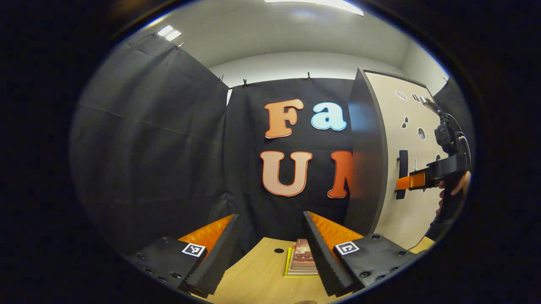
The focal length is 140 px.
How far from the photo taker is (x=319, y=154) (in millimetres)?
805

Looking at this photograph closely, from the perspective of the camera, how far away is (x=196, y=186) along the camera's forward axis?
0.693 m

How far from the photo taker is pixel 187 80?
0.619 meters

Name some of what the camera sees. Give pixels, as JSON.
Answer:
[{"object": "wooden table", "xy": [253, 278]}, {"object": "handle", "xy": [403, 173]}]

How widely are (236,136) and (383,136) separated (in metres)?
0.908

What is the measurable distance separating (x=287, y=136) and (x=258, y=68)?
159.0 centimetres

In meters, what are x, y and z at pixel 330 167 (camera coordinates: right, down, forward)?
(0.370, 0.102, 0.760)

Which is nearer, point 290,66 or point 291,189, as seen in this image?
point 291,189

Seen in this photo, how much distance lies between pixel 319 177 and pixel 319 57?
2.066 meters

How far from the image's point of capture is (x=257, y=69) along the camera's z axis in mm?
1693

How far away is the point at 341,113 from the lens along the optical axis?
0.833m

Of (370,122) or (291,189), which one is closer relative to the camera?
(370,122)

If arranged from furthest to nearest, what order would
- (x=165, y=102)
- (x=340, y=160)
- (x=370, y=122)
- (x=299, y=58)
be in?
(x=299, y=58) > (x=340, y=160) > (x=165, y=102) > (x=370, y=122)

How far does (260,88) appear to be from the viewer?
1086 millimetres

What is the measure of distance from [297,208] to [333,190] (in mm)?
263

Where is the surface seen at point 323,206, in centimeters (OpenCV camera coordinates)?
(32.5, 36.9, 72.2)

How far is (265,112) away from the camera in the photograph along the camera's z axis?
0.995 metres

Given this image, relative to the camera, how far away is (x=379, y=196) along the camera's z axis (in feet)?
0.911
